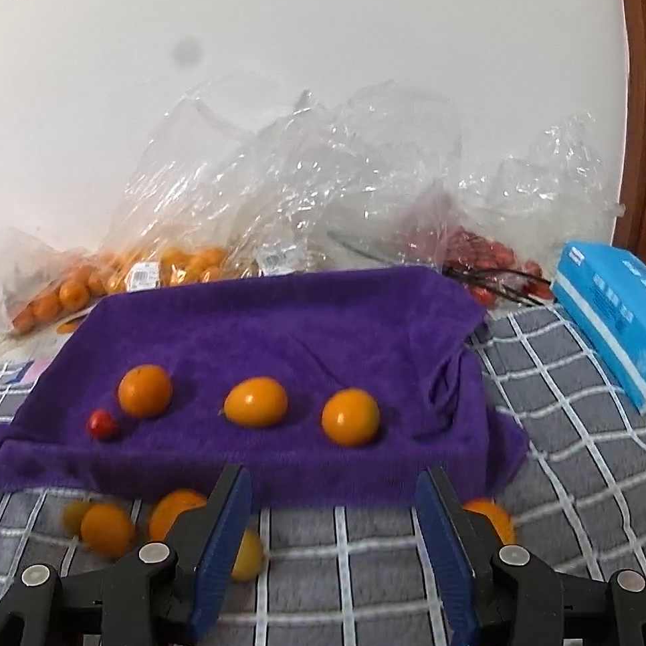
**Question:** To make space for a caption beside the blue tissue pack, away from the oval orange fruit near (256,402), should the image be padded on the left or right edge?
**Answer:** right

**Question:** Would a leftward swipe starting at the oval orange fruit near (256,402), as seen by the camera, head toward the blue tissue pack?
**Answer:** no

